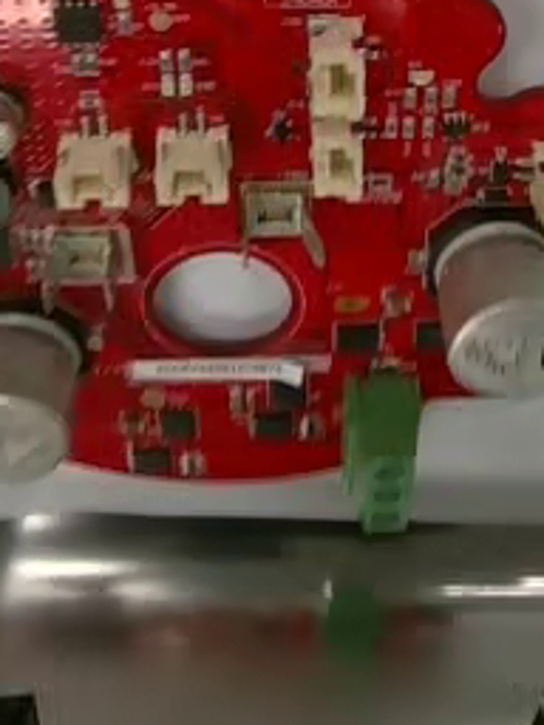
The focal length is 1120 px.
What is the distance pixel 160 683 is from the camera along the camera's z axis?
0.559 feet

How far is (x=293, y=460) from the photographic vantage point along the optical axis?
0.168 m

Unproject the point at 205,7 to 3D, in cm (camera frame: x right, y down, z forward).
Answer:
(-0.7, -3.8, 11.5)

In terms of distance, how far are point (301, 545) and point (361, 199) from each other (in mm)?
66

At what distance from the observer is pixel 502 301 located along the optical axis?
0.127 meters

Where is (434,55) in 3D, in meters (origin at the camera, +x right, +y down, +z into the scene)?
(0.018, -0.034, 0.120)

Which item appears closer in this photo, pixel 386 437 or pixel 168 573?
pixel 386 437

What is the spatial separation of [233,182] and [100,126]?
0.017 meters

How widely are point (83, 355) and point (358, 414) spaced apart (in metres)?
0.038

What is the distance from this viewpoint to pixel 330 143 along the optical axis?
0.122 m

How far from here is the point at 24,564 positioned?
176 mm

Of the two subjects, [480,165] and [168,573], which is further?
[168,573]

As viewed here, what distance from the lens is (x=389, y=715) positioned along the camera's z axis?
0.166 m

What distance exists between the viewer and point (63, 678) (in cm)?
17.0

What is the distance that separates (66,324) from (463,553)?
74mm

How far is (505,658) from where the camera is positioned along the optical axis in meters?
0.171

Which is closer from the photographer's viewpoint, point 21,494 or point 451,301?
point 451,301

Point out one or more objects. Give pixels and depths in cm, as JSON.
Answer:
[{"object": "round red circuit board", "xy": [213, 202], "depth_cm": 13.3}]
